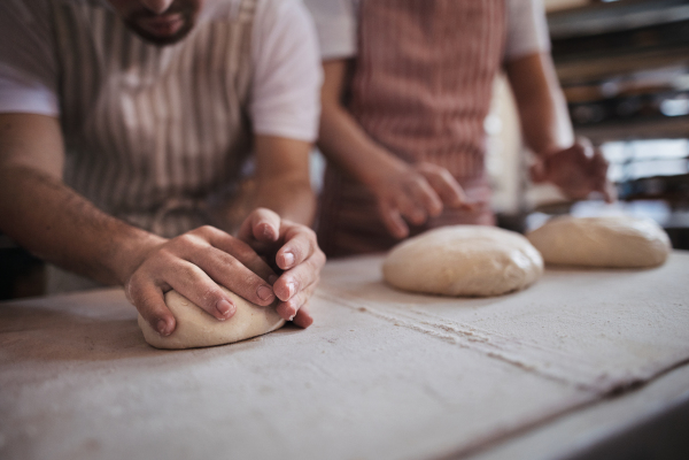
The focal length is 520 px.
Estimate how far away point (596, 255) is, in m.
0.860
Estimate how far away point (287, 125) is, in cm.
97.0
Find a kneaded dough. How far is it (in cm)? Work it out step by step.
Pixel: (464, 262)
Edges: (382, 265), (542, 260)
Apparent span = √((542 − 382)² + (265 − 260)²) = 160 px
Actual span ≈ 23.0 cm
Distance from the camera = focal length × actual span ÷ apparent span = 520 × 23.0 ÷ 160 = 74.8 cm
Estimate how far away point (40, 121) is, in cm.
79.1
